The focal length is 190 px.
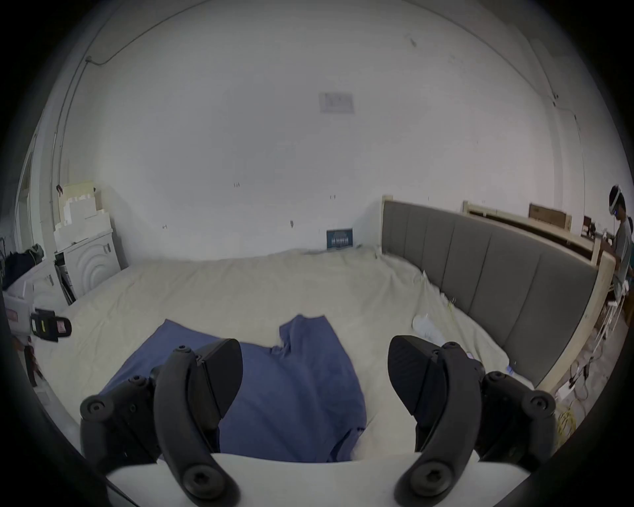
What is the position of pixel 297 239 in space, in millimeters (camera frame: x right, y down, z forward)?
(-133, -99, 1224)

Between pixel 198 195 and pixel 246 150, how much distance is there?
0.443m

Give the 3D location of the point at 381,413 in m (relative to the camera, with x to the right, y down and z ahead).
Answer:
(0.125, 0.310, 0.263)

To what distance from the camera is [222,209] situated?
111.1 centimetres

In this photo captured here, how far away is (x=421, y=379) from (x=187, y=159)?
147.7 centimetres

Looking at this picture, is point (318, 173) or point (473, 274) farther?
point (318, 173)

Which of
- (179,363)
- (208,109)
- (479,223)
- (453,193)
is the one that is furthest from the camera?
(453,193)

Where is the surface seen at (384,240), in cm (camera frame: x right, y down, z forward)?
(41.4, -8.6, 110.6)

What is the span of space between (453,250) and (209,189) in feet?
4.408

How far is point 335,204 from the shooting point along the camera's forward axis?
3.860 feet

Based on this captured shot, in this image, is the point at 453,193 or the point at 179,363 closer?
the point at 179,363

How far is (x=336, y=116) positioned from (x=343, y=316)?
1.155 meters

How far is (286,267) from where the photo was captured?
0.943 meters

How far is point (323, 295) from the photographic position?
2.187 feet

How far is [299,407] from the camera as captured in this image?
285 millimetres

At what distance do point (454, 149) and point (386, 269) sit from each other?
48.76 inches

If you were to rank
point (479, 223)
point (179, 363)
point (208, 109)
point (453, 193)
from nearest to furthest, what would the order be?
point (179, 363), point (479, 223), point (208, 109), point (453, 193)

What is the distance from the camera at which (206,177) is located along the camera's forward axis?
103.0cm

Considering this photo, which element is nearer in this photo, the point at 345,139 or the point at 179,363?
the point at 179,363

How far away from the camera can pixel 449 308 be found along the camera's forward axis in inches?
18.87

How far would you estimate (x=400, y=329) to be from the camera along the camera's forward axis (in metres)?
0.465

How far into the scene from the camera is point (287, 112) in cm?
95.0
